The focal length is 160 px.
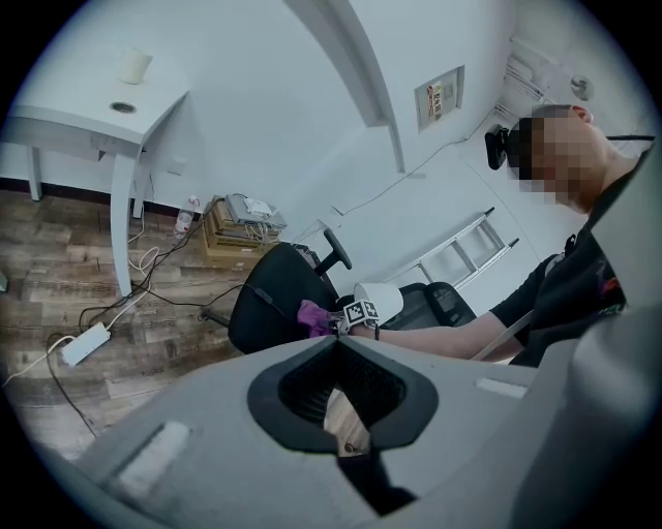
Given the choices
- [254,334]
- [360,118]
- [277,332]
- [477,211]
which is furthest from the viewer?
[477,211]

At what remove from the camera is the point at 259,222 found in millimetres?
910

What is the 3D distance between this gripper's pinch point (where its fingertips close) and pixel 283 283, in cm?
48.9

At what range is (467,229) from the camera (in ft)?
3.559

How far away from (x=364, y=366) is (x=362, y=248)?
5.332ft

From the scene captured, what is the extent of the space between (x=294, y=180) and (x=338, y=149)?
1.329 ft

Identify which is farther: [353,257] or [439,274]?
[353,257]

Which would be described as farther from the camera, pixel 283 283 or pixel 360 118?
pixel 360 118

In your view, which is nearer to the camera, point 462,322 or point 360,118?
point 462,322

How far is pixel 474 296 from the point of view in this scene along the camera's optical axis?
1147mm

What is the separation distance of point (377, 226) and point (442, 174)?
899mm

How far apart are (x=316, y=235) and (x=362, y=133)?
1088 millimetres

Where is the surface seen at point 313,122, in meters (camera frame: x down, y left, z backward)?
(-0.843, 0.124, -0.771)

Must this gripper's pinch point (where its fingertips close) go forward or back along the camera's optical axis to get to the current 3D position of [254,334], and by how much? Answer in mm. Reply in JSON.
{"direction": "forward", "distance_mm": 250}

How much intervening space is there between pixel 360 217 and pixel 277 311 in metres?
1.406

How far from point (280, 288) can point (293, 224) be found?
106.1cm

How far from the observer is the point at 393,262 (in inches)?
60.60

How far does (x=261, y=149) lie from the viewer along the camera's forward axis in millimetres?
768

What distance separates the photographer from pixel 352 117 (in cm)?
83.2

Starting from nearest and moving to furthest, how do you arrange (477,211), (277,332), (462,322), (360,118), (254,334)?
(254,334) → (277,332) → (462,322) → (360,118) → (477,211)

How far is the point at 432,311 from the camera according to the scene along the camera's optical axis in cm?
71.3

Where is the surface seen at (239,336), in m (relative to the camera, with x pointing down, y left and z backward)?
(0.188, 0.232, -0.327)

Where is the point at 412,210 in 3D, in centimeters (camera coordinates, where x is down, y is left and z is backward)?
(-50.2, -78.6, -144.6)

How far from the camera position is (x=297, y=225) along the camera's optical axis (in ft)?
4.959

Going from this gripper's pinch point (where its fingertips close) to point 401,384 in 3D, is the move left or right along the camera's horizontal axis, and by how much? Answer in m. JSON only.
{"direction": "right", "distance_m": 0.018}

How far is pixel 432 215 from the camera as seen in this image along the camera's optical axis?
1.370 meters

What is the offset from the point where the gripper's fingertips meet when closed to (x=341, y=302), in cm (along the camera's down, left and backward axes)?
(19.1, -3.6, -77.0)
